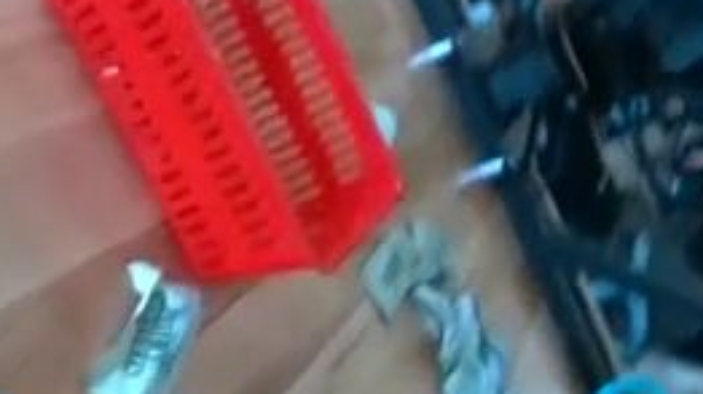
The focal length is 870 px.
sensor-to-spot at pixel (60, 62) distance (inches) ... 12.7
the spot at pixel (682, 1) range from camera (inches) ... 22.1
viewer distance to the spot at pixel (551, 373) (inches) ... 28.4
